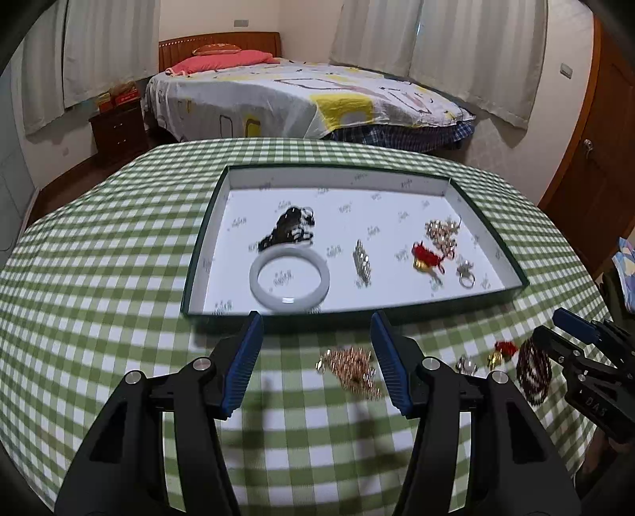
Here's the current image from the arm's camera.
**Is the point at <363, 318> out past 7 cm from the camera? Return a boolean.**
true

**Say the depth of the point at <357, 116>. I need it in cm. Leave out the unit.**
56.9

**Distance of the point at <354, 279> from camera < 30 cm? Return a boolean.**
true

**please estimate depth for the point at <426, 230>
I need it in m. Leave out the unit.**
0.283

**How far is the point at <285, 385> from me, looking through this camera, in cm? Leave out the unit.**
15.3

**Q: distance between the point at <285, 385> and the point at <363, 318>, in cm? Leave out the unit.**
7.3

